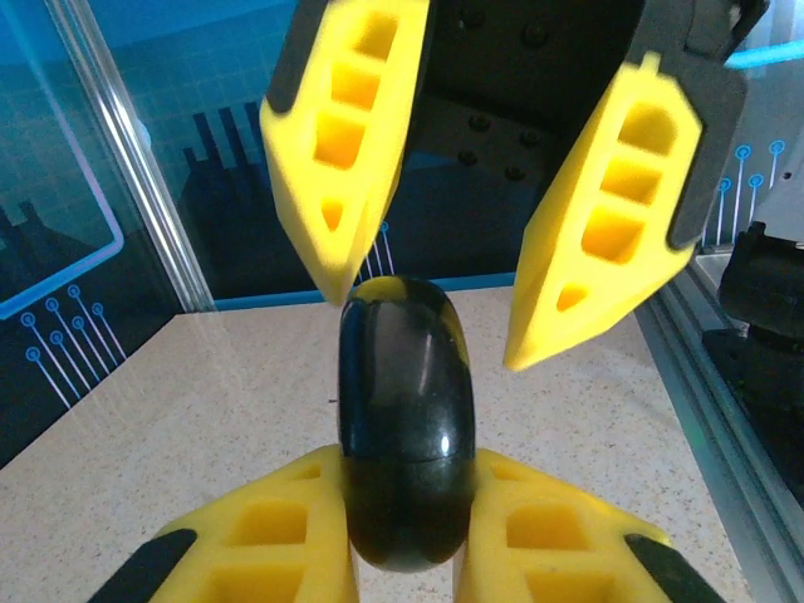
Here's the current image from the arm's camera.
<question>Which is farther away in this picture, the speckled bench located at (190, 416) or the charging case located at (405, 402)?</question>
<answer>The speckled bench, it's more distant.</answer>
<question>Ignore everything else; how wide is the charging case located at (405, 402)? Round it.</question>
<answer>2 centimetres</answer>
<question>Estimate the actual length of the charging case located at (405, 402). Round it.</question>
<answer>That's around 4 centimetres.</answer>
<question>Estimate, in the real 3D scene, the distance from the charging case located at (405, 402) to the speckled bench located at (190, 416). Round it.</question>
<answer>My estimate is 57 centimetres.</answer>
